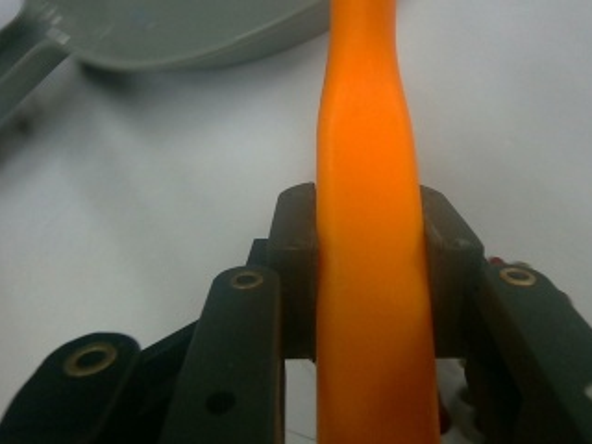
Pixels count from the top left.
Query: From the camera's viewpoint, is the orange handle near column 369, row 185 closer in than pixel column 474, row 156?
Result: yes
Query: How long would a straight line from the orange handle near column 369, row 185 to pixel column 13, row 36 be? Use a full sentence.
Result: The orange handle near column 369, row 185 and pixel column 13, row 36 sit about 0.185 m from each other.
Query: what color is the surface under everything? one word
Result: White
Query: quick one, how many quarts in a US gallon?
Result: There are 4 quarts in a US gallon.
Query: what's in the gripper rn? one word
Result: Handle
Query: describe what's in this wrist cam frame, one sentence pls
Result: A dark two-fingered gripper holds a smooth orange handle over a white surface, with part of a grey rounded item at the top left.
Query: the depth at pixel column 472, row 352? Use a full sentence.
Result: As far as I can tell, pixel column 472, row 352 is 0.073 m from the camera.
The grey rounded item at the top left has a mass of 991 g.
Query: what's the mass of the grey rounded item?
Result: The grey rounded item has a mass of 991 g.
